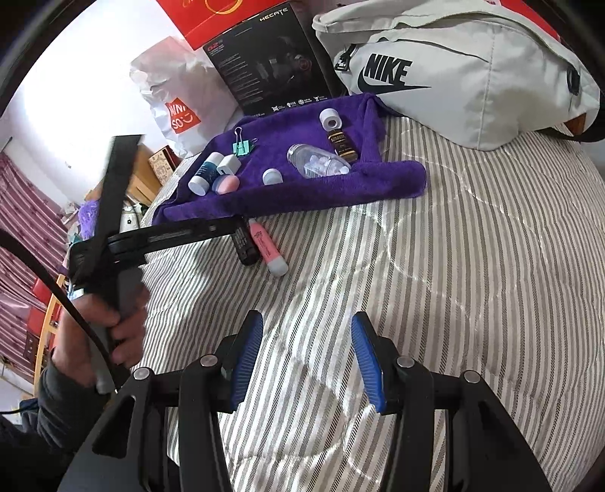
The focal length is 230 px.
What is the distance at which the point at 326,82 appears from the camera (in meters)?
0.348

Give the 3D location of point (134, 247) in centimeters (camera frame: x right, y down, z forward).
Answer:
(-12.7, -0.7, 13.7)

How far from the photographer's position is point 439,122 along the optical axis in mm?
214

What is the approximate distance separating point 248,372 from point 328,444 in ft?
0.323

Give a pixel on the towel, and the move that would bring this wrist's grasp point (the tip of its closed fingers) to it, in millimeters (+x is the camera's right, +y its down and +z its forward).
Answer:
[340, 189], offset (30, -98, 76)

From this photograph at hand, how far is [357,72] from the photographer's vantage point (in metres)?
0.275

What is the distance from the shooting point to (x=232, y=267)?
245mm

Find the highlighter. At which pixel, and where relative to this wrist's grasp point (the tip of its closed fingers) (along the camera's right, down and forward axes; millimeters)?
[267, 248], offset (-40, -45, 94)

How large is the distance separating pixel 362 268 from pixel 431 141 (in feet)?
0.645

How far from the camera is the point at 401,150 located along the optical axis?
0.245 metres

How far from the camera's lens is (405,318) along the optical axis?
15.3 centimetres

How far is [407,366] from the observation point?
0.237 ft

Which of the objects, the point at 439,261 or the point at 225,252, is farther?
the point at 225,252

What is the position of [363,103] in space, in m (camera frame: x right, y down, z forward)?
(0.081, -0.219, 0.272)

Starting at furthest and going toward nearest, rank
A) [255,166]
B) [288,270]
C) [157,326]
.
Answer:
[255,166]
[157,326]
[288,270]

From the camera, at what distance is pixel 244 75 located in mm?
358

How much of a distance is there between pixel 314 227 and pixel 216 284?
12.3 centimetres

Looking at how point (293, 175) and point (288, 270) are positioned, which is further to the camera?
point (293, 175)

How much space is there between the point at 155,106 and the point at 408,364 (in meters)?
0.656
